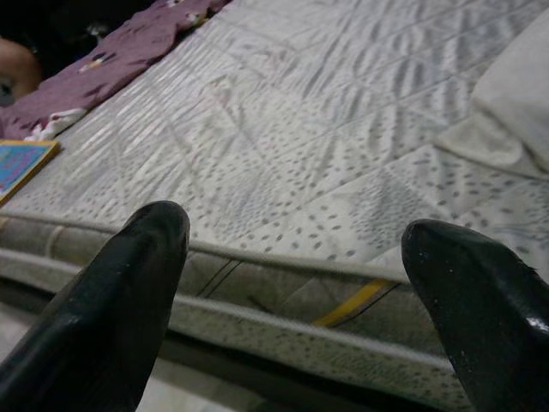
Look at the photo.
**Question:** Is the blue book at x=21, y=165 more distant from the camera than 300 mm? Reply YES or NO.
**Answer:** YES.

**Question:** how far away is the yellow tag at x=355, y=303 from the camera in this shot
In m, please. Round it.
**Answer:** 0.30 m.

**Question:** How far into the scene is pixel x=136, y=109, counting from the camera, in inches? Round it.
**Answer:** 28 in.

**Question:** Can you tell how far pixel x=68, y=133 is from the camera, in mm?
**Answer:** 737 mm.

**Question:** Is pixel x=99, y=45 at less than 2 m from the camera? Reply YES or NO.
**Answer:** YES.

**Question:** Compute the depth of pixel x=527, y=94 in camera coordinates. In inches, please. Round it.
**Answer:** 11 in.

